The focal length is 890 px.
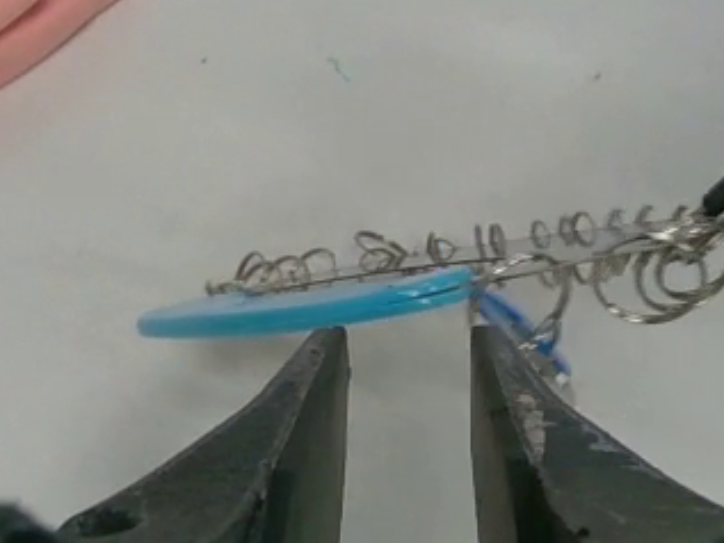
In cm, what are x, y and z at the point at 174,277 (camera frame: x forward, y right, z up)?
(32.9, -6.7, -0.2)

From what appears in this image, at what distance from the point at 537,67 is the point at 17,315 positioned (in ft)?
0.752

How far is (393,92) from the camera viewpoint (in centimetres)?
37.2

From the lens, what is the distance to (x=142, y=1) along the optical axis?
1.322 feet

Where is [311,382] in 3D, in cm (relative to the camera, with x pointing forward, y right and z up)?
(11.5, -0.6, -1.4)

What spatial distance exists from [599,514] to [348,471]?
0.727 ft

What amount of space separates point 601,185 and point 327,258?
0.111 metres

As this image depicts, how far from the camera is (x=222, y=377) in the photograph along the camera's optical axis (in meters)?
0.308

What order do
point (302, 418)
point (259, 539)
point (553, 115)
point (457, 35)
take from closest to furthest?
1. point (259, 539)
2. point (302, 418)
3. point (553, 115)
4. point (457, 35)

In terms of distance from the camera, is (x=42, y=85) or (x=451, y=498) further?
(x=42, y=85)

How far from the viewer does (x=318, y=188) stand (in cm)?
34.7

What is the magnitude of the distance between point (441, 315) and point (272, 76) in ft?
0.437

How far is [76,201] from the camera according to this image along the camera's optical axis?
347 millimetres

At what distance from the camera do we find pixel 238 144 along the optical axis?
0.360 m

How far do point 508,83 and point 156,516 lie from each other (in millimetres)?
323

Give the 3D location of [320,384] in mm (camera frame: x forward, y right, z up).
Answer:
(116, -5, -14)

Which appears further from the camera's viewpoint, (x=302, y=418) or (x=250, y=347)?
(x=250, y=347)

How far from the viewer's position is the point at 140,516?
0.077 m

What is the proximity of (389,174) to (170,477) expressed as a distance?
0.269m

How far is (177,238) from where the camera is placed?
338 mm

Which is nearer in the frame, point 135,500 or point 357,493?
point 135,500

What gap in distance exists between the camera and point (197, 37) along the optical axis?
15.39 inches

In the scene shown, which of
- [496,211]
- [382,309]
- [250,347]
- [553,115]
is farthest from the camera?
[553,115]
